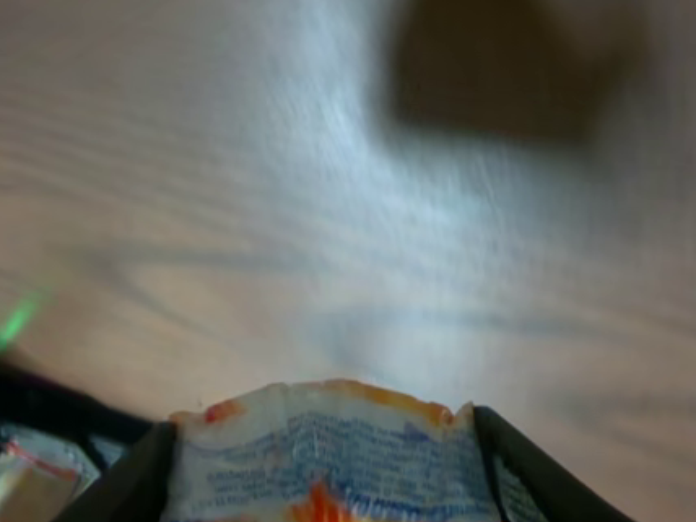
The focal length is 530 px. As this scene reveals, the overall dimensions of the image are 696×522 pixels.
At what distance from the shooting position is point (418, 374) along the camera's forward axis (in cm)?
20.7

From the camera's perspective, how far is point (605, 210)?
5.16 inches

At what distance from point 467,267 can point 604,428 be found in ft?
0.311

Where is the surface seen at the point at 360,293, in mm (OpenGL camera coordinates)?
(4, -11, -179)

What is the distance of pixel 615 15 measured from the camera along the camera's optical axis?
0.099 m

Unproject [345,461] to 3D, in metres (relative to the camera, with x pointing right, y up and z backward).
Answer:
(0.000, -0.030, -0.080)

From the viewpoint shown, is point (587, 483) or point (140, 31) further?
point (587, 483)

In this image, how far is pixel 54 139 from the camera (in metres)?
0.163

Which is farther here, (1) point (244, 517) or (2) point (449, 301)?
(2) point (449, 301)

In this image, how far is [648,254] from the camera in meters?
0.137

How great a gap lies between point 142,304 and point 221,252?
0.217 ft

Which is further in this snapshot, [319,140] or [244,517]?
[319,140]

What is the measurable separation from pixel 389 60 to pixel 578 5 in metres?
0.037

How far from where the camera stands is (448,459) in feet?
0.277

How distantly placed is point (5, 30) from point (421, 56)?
11.2cm

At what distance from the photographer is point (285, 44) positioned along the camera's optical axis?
120mm

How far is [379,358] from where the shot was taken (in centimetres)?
20.6
